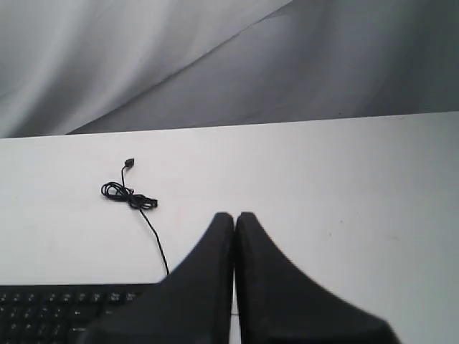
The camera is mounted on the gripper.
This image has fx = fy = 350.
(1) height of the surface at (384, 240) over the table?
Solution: About 0.000 m
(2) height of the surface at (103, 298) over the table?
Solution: About 0.023 m
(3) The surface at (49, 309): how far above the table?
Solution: About 0.024 m
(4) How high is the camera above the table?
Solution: About 0.375 m
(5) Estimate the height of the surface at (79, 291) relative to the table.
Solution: About 0.022 m
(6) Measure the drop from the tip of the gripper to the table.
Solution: About 0.279 m
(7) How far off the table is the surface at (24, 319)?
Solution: About 0.023 m
